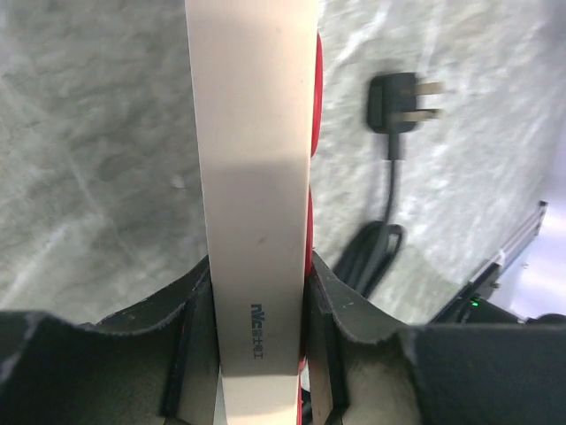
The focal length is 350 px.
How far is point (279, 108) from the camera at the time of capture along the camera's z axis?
0.084 m

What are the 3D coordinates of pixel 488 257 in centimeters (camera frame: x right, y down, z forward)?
(30.9, 6.3, 51.3)

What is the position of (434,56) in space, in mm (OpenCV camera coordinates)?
(108, -112, 242)

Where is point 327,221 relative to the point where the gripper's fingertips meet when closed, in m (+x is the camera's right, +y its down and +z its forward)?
(0.036, -0.013, 0.082)

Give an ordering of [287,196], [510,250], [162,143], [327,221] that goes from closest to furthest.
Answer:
[287,196] < [162,143] < [327,221] < [510,250]

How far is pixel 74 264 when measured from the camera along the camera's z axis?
137 mm

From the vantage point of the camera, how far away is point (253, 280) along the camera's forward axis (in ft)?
0.341

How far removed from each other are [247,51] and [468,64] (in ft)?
0.867

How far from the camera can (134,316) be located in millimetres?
76

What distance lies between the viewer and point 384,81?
20.3 centimetres

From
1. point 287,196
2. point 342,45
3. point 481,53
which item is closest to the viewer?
point 287,196

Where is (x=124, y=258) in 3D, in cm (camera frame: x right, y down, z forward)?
(-6.8, 1.9, 14.9)

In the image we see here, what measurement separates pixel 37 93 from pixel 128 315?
8.3 centimetres

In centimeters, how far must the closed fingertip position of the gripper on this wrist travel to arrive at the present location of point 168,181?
5.4

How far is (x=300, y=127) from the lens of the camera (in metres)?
0.086

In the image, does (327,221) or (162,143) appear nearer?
(162,143)

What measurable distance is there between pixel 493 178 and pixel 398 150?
0.257m

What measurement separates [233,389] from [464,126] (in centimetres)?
29.7

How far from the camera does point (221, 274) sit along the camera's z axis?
102 mm

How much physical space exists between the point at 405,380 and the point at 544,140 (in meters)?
0.588

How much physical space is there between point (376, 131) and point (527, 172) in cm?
39.7

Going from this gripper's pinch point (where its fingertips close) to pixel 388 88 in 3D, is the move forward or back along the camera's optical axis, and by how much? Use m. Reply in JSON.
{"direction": "forward", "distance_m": 0.052}

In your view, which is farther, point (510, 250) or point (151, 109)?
point (510, 250)

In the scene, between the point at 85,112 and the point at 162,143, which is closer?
the point at 85,112

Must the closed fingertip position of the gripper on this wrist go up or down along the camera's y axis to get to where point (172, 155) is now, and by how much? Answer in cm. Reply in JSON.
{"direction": "up", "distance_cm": 4.3}

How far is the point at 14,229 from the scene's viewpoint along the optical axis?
0.119 metres

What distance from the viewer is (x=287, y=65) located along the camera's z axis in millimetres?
80
